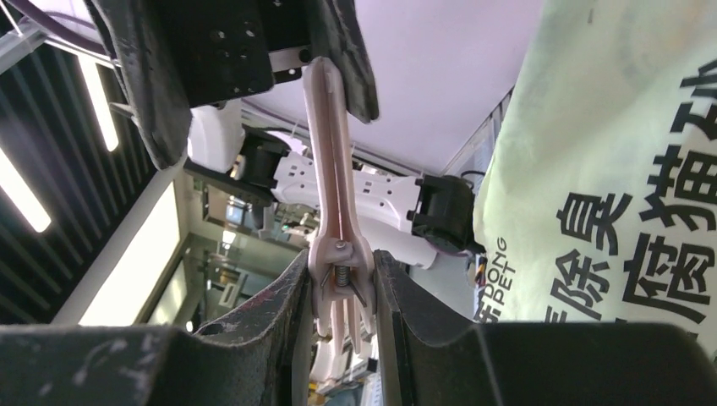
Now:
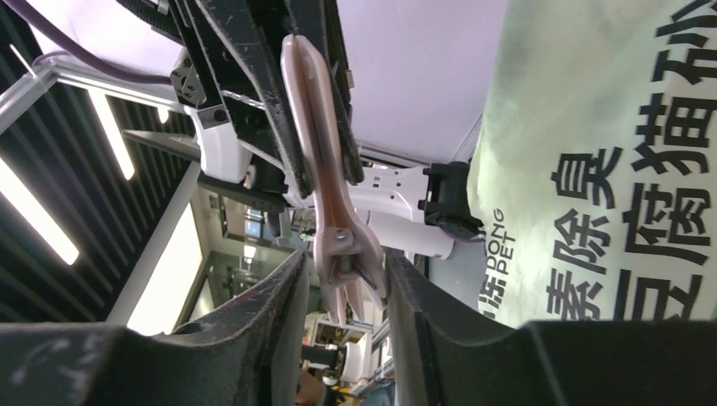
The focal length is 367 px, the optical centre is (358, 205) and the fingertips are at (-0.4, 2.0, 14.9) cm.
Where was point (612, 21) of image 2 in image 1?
[638, 65]
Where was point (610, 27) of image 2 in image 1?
[634, 71]
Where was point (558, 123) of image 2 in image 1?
[571, 161]
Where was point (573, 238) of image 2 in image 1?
[572, 278]
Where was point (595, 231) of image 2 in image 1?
[595, 275]
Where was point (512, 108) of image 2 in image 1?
[527, 140]
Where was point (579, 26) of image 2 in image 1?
[604, 67]
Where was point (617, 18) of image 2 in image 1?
[643, 63]
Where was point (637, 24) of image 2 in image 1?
[663, 71]
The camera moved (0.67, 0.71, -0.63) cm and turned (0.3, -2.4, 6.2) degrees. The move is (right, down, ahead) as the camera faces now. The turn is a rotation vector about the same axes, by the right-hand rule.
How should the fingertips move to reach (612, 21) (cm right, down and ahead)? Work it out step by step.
Match in image 1: (638, 65)
Lens distortion: small
Corrected for the turn = (638, 65) rotated by (-0.3, 2.4, -6.2) degrees = (645, 31)
Parallax in x = 645 - 612 = 33 px
Pixels from centre = 645 - 358 = 287 px
Depth = (focal length * move right - pixels from centre * move ahead) / parallax = (367 * 0.67 - 287 * (-0.63)) / 33 = (245.89 - (-180.81)) / 33 = 426.7 / 33 = 12.9 cm
Right of the camera: about 9.1 cm
Down from the camera: about -6.6 cm
From the fingertips = (right, down, depth) - fingertips = (9.1, -6.6, 12.9) - (-0.4, 2.0, 14.9) = (9.5, -8.6, -2.0) cm
Between the fingers? no
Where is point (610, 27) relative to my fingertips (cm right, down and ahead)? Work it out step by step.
Match in image 1: (634, 71)
Lens distortion: small
Corrected for the turn = (634, 71) rotated by (-0.3, 2.4, -6.2) degrees = (641, 38)
Parallax in x = 641 - 610 = 31 px
Pixels from centre = 641 - 358 = 283 px
Depth = (focal length * move right - pixels from centre * move ahead) / parallax = (367 * 0.67 - 283 * (-0.63)) / 31 = (245.89 - (-178.29)) / 31 = 424.18 / 31 = 13.7 cm
Right of the camera: about 9.5 cm
Down from the camera: about -6.8 cm
From the fingertips = (right, down, depth) - fingertips = (9.5, -6.8, 13.7) - (-0.4, 2.0, 14.9) = (9.9, -8.8, -1.2) cm
Between the fingers? no
